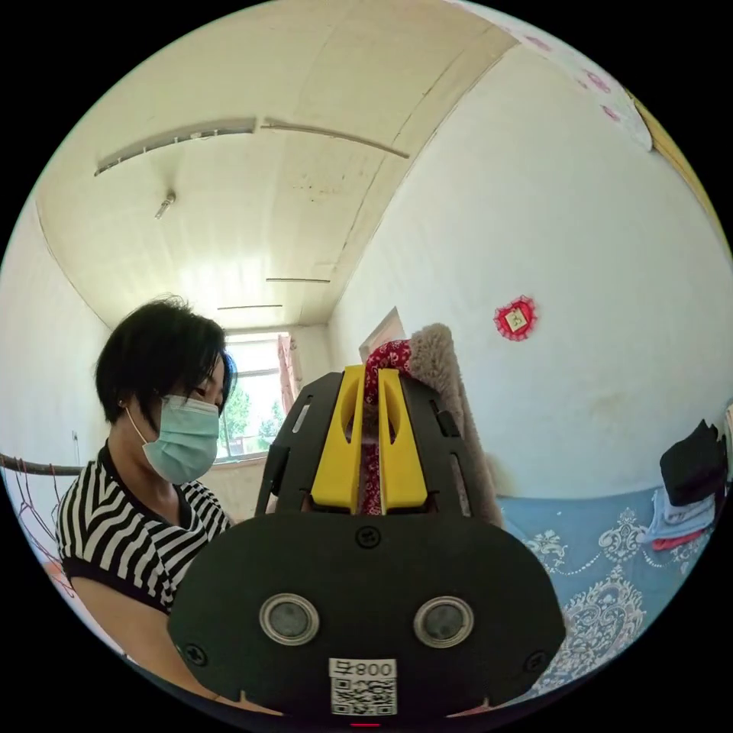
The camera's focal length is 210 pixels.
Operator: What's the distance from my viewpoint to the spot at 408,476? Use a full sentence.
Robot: The spot at 408,476 lies at roughly 6.5 cm from the camera.
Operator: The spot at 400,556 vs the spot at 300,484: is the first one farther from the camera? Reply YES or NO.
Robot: NO
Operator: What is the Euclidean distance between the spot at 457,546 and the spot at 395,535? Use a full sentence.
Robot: The vector from the spot at 457,546 to the spot at 395,535 has a length of 1.7 cm.
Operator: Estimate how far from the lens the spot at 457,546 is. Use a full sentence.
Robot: The camera sees the spot at 457,546 at a depth of 4.1 cm.
